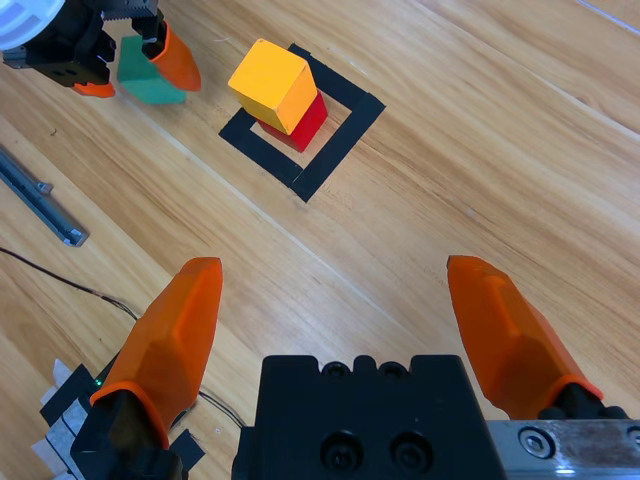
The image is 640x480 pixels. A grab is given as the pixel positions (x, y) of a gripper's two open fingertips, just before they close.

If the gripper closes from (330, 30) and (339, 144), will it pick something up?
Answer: No

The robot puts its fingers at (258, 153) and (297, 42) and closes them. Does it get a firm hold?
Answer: Yes

